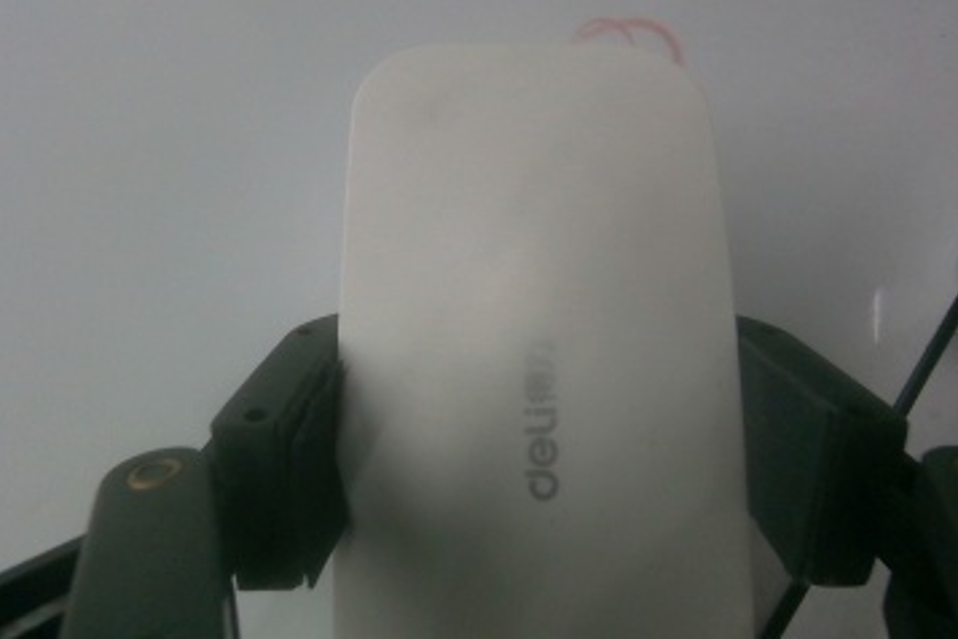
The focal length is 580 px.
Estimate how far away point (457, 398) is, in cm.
8.6
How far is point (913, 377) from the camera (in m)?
0.12
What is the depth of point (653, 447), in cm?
8.4
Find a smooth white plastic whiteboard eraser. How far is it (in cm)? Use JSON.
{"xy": [540, 452], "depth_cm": 8.4}
